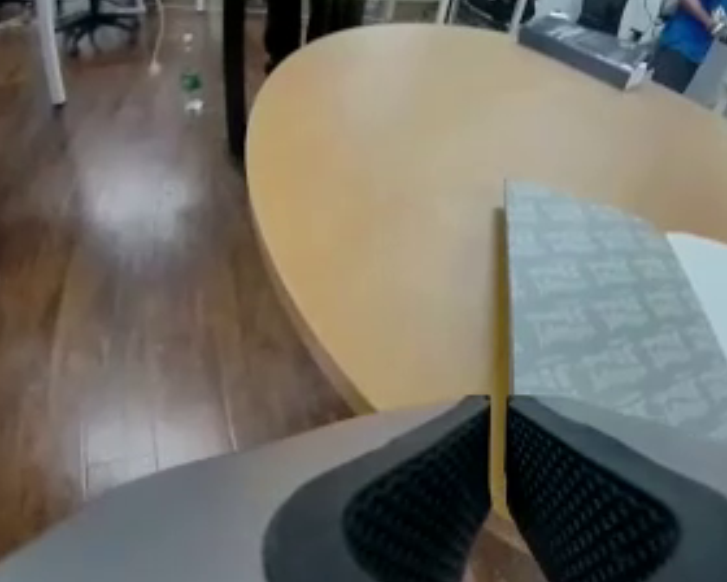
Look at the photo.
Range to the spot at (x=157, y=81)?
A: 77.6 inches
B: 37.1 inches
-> A
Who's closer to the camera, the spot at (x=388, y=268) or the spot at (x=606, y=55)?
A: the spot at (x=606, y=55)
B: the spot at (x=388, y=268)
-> B
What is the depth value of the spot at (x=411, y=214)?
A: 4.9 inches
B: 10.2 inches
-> B
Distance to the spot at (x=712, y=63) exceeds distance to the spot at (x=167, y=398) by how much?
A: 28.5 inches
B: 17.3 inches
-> A
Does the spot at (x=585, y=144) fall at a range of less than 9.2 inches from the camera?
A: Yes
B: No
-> B
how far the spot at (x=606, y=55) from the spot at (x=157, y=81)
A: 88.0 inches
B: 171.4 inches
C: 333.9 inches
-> A
